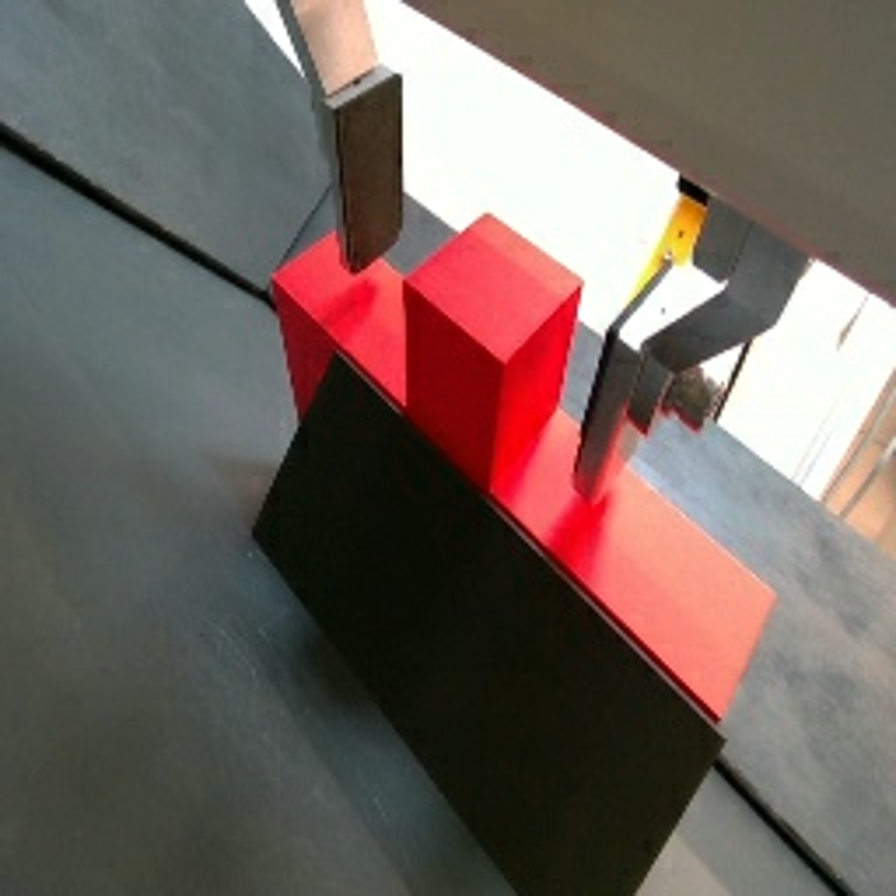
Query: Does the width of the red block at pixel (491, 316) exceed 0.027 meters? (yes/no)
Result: yes
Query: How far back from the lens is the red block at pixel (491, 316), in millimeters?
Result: 119 millimeters
